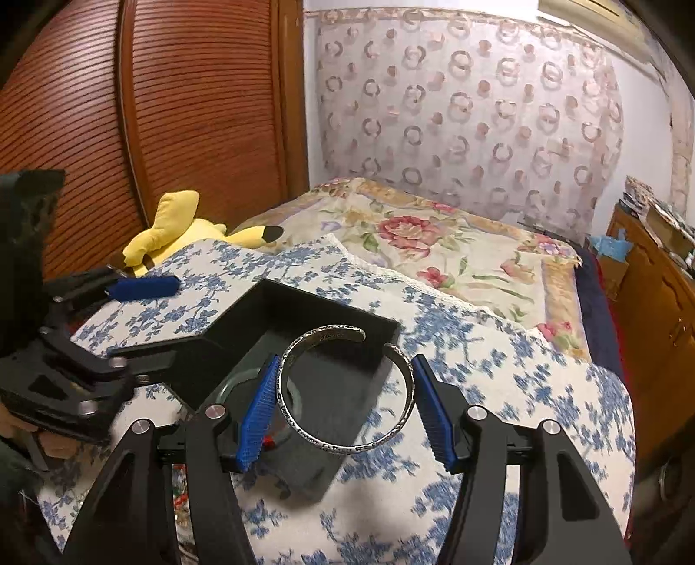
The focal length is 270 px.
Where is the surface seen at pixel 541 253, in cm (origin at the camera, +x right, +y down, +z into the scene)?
(81.2, -16.5, 88.8)

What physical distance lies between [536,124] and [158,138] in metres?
2.025

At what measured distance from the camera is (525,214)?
1567mm

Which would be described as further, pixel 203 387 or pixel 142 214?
pixel 142 214

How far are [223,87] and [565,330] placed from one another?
4.669ft

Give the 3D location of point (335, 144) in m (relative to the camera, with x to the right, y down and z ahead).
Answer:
(-0.093, -1.225, 1.972)

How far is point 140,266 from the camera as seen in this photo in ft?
1.659

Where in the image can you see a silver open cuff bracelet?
(348, 443)

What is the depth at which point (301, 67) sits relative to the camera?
1.479m

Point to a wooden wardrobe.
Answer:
(130, 131)

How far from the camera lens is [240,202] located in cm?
104.9

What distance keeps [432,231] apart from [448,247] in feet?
0.397

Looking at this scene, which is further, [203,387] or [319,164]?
[319,164]

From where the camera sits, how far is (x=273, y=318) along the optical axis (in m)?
0.250

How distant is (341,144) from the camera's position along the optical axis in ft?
6.382

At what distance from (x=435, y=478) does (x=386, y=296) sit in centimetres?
19.6

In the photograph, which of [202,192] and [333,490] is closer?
[333,490]

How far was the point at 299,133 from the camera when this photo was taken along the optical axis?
1.753 m

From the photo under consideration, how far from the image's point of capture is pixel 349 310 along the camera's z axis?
20.1cm
